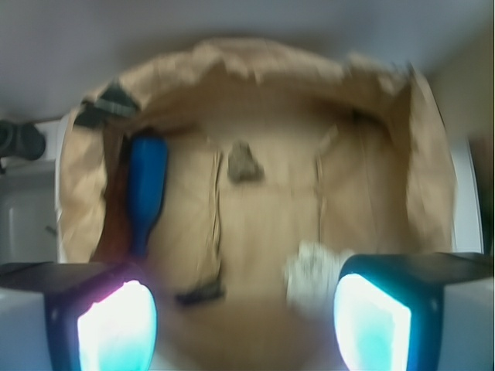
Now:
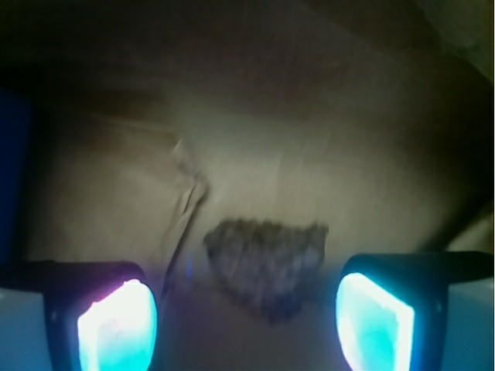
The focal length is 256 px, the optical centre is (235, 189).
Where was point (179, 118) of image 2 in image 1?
[206, 128]
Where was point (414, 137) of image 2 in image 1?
[302, 108]
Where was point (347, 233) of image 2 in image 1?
[283, 155]
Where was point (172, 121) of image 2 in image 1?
[204, 130]
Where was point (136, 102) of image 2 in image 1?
[189, 126]
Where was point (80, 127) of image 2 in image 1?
[171, 141]
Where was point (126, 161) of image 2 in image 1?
[191, 149]
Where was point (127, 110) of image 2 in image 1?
[186, 130]
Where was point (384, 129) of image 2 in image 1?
[288, 109]
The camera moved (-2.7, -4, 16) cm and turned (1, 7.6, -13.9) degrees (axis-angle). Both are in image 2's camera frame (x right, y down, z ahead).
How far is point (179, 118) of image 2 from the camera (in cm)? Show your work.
Same point in image 1: (206, 128)
Lens distortion: small
With the camera's turn undone = (206, 128) rotated by (-1, -7.6, 13.9) degrees = (187, 122)
Disparity in x = 187 - 179 = 8 px, too small to triangulate
Depth by eye ~ 10.3 cm
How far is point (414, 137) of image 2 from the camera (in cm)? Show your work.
Same point in image 1: (302, 108)
Lens distortion: too large to triangulate
Depth by eye ~ 10.6 cm
